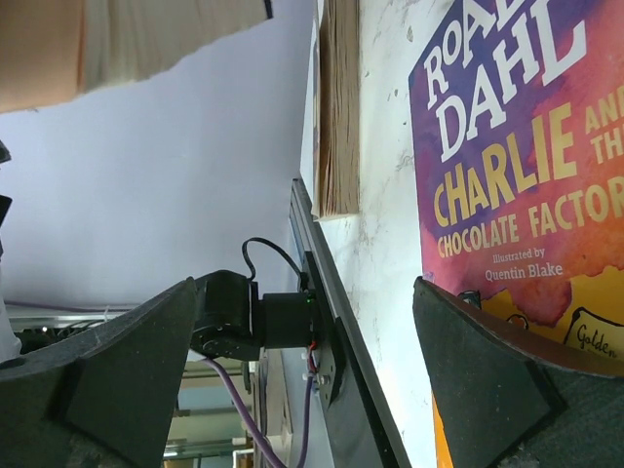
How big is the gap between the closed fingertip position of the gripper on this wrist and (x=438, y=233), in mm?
63

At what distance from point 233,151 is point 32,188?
350 mm

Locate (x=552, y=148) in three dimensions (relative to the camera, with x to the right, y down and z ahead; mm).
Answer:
(65, -23, 102)

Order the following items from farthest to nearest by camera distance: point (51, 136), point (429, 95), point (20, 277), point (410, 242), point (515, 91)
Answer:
1. point (20, 277)
2. point (51, 136)
3. point (410, 242)
4. point (429, 95)
5. point (515, 91)

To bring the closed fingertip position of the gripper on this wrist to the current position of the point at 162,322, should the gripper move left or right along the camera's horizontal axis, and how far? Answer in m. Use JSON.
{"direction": "left", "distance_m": 0.042}

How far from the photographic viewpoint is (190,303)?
5.55 inches

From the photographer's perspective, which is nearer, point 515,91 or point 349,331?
point 515,91

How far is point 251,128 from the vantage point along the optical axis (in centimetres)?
63.6

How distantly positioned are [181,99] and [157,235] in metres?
0.263

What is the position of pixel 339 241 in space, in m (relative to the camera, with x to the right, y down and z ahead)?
(0.029, 0.006, 0.379)

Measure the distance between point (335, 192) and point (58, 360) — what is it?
0.866 ft

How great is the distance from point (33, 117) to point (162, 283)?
0.364 m

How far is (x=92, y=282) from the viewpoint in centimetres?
75.8

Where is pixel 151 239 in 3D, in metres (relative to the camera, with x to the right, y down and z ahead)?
(-0.303, 0.008, 0.726)

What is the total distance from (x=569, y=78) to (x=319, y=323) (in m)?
0.349

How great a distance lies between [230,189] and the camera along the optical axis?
692mm

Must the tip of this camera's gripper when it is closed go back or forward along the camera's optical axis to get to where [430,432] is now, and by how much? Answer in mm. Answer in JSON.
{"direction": "forward", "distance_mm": 50}

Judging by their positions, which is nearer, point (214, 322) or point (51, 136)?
point (214, 322)

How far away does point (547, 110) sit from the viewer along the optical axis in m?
0.103

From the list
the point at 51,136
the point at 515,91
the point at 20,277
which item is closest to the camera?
the point at 515,91

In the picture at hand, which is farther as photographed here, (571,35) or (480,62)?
(480,62)

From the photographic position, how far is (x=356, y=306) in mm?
328

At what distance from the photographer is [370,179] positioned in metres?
0.292

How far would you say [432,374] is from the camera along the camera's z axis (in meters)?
0.127

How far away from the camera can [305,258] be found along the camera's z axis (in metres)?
0.503

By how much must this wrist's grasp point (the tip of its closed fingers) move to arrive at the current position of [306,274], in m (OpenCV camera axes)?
(-0.003, 0.030, 0.344)

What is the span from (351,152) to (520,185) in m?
0.213
